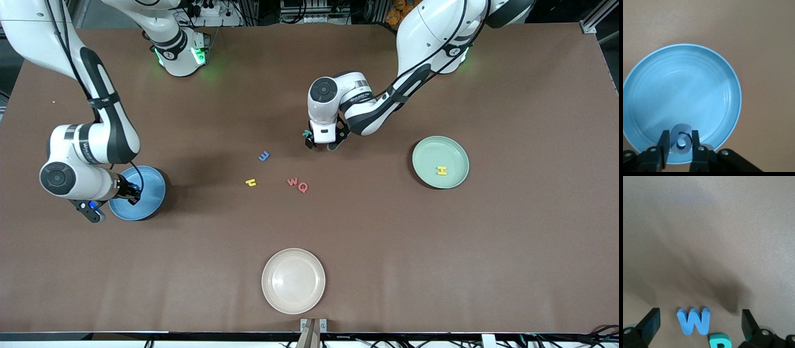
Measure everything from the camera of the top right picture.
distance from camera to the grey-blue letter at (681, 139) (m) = 0.144
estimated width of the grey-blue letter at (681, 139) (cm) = 2.3
